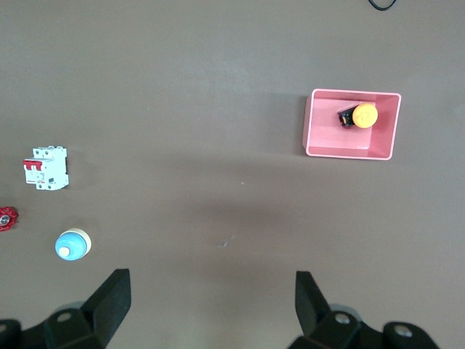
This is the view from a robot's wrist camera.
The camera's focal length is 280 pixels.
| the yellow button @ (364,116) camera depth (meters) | 0.44 |
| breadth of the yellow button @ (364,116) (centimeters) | 4 |
